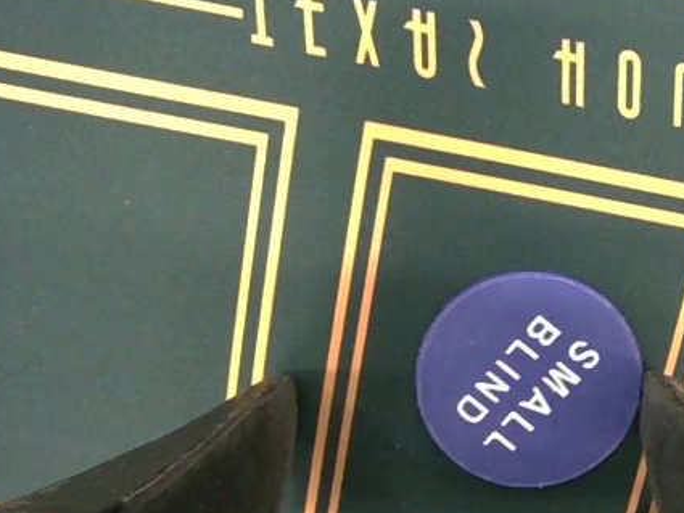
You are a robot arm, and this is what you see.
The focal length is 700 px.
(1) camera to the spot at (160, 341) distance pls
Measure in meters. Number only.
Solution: 0.158
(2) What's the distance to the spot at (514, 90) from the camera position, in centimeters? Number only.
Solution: 13.6
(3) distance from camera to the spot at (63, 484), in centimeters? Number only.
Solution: 9.5
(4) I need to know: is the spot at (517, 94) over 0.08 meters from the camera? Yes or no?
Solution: Yes.
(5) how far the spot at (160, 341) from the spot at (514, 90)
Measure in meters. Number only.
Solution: 0.091
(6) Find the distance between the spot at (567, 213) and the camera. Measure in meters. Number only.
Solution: 0.138
